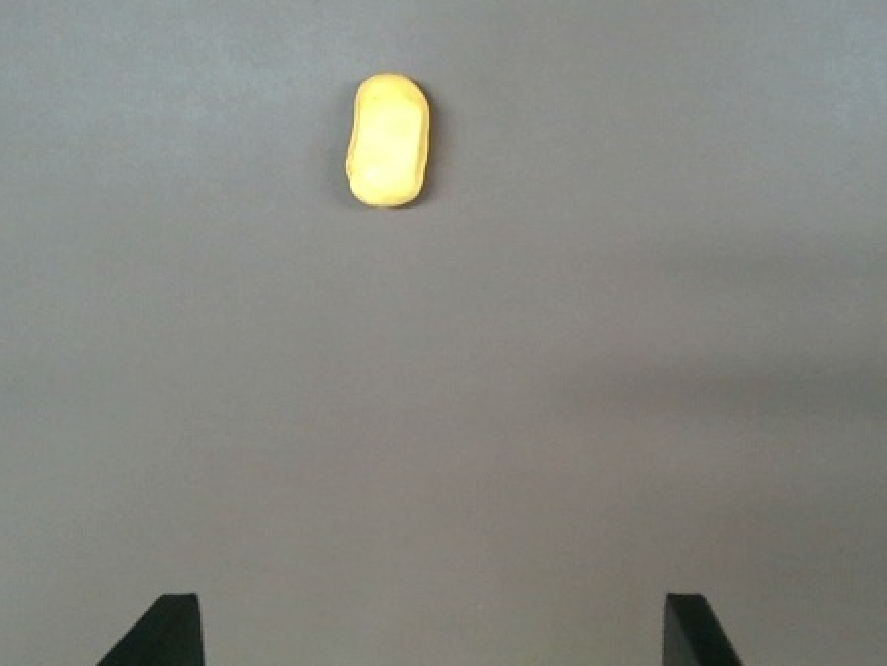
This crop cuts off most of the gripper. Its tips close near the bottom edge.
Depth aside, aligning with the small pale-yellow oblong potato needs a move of 2 inches left and 8 inches up.
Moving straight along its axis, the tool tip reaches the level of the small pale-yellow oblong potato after 16 inches.
